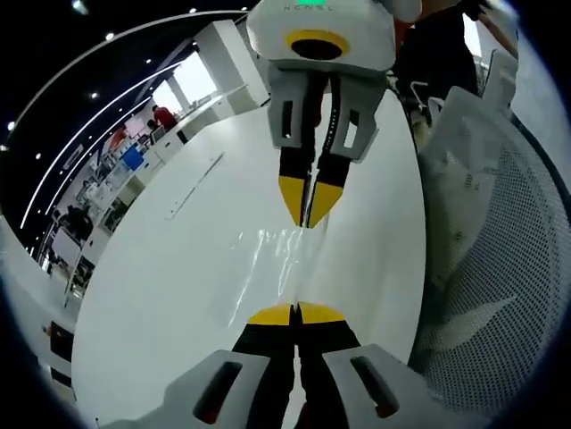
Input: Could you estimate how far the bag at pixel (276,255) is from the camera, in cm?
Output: About 27.2 centimetres.
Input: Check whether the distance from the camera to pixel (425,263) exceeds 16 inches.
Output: No.
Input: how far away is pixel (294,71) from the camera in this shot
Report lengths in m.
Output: About 0.100 metres.
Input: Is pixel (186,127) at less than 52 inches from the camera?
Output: No.
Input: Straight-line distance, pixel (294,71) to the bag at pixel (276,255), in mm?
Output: About 232 millimetres.
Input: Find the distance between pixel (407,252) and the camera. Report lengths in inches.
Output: About 8.0 inches.
